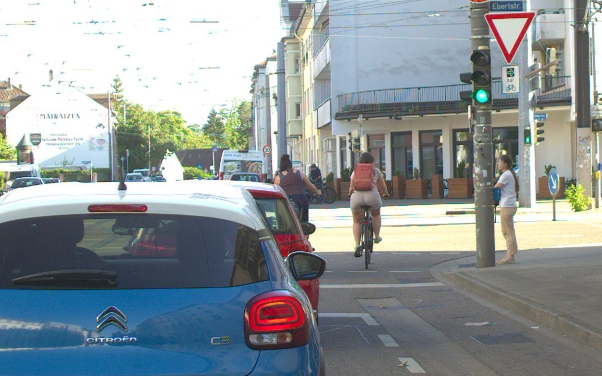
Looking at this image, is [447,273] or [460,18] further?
[460,18]

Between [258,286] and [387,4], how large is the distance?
6820cm

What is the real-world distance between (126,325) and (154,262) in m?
0.29

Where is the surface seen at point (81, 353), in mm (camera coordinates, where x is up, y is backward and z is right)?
(-625, -6100, -833)

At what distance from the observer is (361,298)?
19.6m

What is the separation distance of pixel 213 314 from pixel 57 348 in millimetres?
606

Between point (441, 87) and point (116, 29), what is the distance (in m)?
32.2

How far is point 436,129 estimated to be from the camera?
7203cm

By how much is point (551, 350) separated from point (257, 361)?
25.8ft

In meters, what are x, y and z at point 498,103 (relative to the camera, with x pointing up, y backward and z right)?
(3.43, -65.25, 8.05)

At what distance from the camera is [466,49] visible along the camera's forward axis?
2915 inches

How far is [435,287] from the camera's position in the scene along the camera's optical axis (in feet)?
68.8

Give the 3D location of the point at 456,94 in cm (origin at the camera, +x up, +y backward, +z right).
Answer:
(431, -7401, 717)

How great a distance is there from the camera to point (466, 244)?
99.9 feet

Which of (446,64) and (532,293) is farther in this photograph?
(446,64)

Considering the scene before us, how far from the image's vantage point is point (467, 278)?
22066mm

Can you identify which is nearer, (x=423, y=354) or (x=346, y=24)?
(x=423, y=354)

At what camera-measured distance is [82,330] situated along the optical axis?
612 centimetres

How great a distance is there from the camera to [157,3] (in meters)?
39.2

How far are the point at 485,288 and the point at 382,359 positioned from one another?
725cm

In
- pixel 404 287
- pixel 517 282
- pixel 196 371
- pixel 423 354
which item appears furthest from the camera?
pixel 404 287

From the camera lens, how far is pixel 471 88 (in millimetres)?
74086

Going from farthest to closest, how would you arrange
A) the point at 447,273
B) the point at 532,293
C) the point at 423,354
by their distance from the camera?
the point at 447,273
the point at 532,293
the point at 423,354
